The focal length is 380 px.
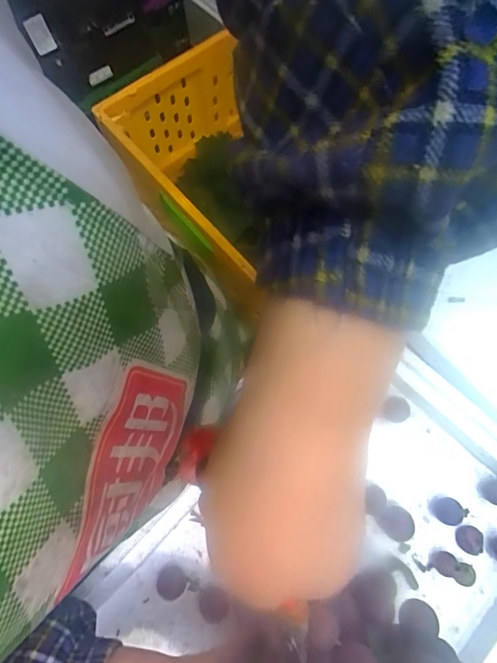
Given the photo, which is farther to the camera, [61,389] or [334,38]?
[61,389]

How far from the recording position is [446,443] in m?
0.37

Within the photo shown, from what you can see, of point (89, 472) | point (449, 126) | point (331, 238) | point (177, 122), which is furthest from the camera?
point (177, 122)

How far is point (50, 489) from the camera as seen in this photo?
6.41 inches

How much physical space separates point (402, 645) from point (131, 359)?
25.6 cm

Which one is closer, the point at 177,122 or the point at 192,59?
the point at 192,59

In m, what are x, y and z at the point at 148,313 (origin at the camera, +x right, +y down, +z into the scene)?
(-0.049, -0.009, 0.184)

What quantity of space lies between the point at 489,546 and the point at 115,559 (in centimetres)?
33.3

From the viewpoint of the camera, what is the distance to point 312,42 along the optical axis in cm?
8.5

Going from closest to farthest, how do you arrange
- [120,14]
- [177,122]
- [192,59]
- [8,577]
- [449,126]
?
[449,126] < [8,577] < [192,59] < [177,122] < [120,14]

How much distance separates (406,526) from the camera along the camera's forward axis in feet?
1.09

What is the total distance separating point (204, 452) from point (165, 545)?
228 mm

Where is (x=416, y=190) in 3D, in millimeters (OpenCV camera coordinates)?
(35, -29, 77)

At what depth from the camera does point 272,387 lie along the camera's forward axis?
0.362 feet

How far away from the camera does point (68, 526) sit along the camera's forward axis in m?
0.17

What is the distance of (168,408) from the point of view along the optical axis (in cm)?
23.6

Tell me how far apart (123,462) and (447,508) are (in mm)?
299

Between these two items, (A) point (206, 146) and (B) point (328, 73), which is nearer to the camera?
(B) point (328, 73)

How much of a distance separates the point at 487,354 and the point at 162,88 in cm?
54.6

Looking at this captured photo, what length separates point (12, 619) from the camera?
0.15m

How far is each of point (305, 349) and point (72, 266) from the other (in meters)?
0.09

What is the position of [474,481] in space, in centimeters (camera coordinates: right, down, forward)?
(21.7, 14.4, 36.2)

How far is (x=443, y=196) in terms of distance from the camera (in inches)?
3.13
